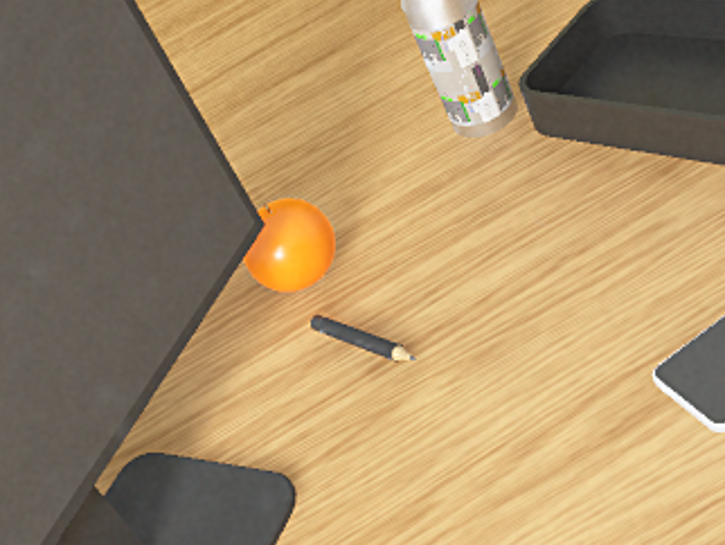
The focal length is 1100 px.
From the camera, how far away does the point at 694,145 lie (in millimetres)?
889

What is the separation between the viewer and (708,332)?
761 millimetres

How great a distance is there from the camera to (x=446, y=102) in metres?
1.031

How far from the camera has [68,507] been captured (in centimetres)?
73.0

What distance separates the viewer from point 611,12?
41.61 inches

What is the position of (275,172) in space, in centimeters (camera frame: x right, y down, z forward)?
(-9.0, -10.5, 113.8)

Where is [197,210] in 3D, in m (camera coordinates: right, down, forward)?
(-0.124, -0.047, 0.820)

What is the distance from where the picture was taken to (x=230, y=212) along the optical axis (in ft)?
2.798

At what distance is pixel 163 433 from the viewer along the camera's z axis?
915mm

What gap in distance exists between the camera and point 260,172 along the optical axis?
1149mm

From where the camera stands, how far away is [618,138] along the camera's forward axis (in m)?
0.943
